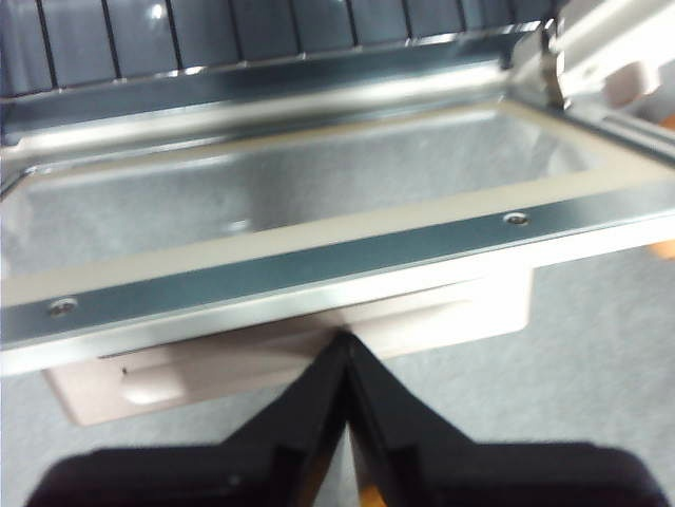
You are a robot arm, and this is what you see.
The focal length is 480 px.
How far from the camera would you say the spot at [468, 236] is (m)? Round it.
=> Around 0.12 meters.
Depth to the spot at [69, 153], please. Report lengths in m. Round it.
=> Approximately 0.25 meters.
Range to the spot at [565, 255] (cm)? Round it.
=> The spot at [565, 255] sits about 12 centimeters away.
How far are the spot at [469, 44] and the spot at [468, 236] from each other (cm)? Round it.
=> Around 18 centimeters, point to point.
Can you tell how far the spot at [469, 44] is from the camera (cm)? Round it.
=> It's 27 centimeters away.
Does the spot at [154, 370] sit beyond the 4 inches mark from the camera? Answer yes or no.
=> yes
